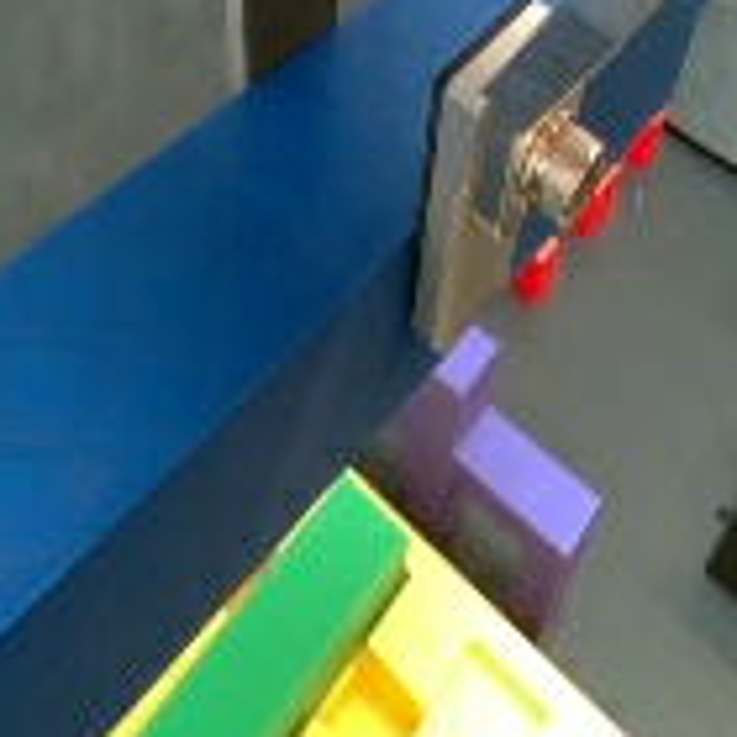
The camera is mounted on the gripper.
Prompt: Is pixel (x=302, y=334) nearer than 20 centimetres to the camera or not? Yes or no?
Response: yes

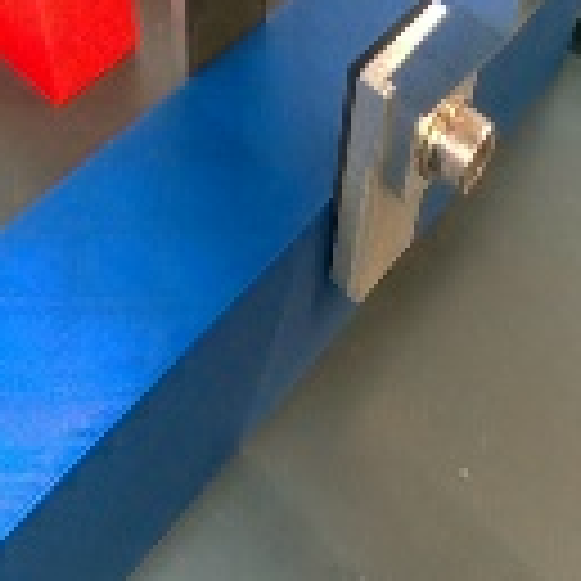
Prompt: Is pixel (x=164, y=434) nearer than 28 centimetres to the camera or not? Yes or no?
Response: yes

